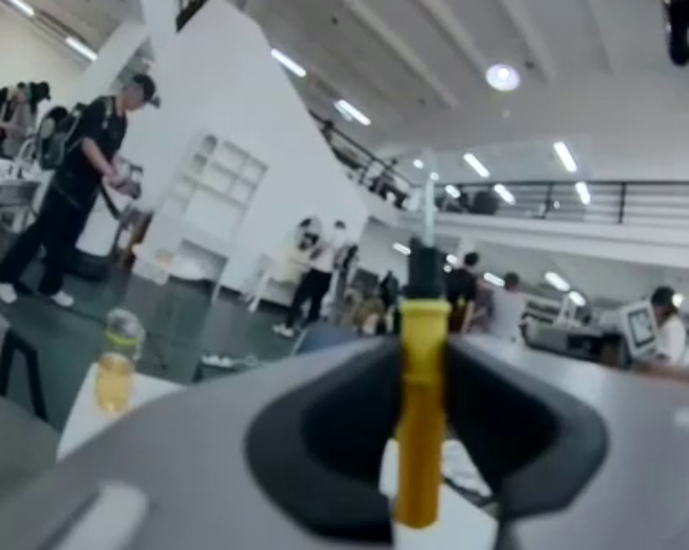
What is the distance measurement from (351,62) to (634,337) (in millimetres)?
8116

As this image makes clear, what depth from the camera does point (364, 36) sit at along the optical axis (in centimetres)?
489.2

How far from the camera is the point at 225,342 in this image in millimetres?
2542

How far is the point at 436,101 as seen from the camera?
6.070m

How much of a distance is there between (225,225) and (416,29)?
545.2 cm

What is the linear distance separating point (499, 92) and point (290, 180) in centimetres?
526.1

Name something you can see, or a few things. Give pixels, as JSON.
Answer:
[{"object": "screwdriver", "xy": [420, 416]}]

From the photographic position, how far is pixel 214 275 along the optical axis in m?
3.785

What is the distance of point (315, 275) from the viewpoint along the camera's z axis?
4024mm

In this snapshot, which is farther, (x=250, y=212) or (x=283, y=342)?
(x=250, y=212)

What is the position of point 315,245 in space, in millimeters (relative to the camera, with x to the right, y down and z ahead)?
(-438, -436, 4181)

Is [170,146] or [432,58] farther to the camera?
[432,58]

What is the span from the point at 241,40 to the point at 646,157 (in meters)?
6.481

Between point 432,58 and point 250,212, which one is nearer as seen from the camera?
point 250,212

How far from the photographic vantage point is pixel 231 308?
346.5cm

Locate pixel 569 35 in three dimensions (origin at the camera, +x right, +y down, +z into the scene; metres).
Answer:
(3.703, -4.027, 2.395)

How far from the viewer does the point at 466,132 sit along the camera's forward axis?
5.528 m

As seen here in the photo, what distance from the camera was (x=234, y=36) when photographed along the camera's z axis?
2.870m
